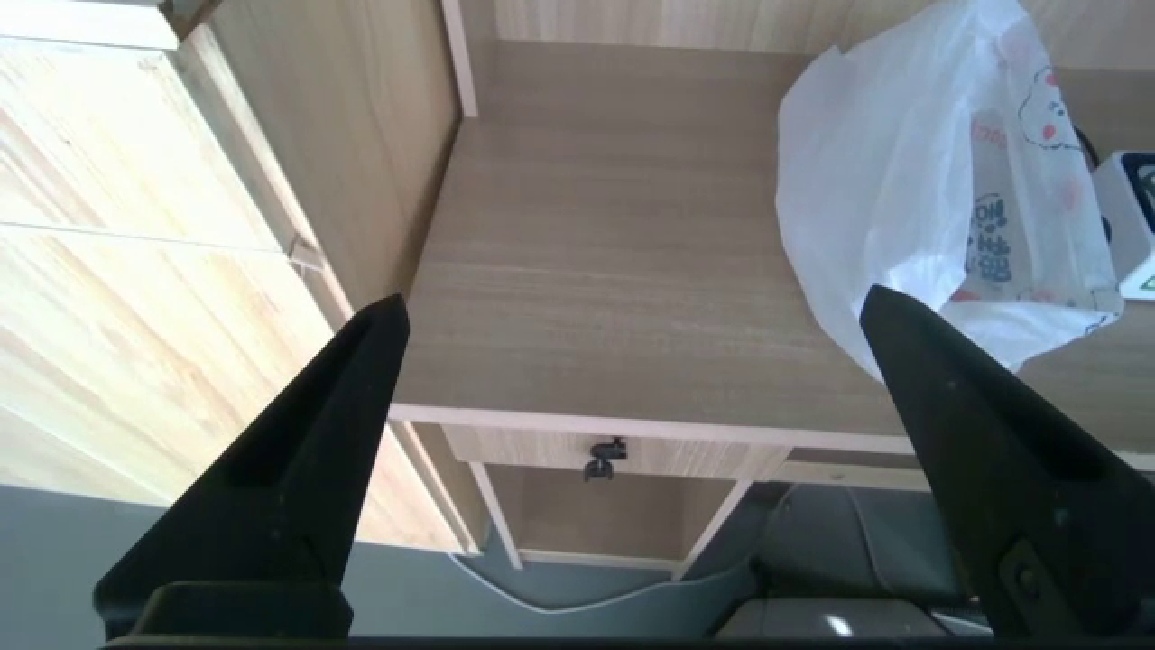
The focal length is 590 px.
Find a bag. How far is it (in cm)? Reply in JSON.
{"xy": [939, 163], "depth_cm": 37.5}
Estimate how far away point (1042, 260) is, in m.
0.474
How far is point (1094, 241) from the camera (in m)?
0.447
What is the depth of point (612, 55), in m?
0.678
